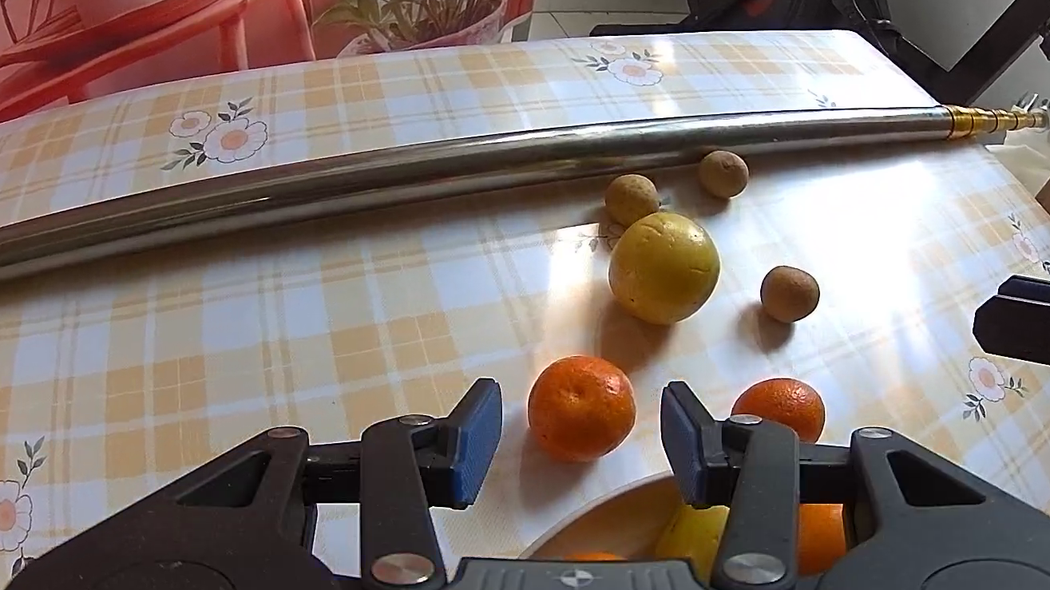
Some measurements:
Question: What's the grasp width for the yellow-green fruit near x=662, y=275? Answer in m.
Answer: 0.043

